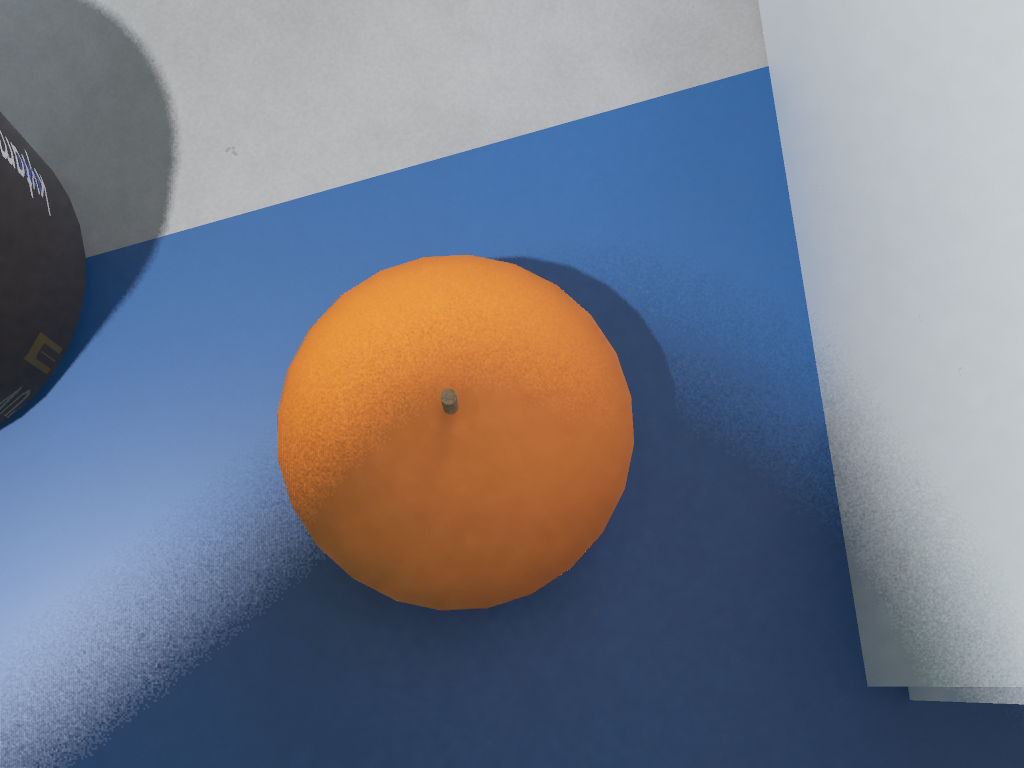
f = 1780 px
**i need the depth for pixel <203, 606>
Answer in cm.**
Approximately 33.6 cm.

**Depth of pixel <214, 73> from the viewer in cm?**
Approximately 35.4 cm.

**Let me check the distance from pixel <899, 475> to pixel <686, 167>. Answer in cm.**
Approximately 9.0 cm.

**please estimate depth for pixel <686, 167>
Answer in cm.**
Approximately 35.0 cm.

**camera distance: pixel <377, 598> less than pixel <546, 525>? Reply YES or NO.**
NO.

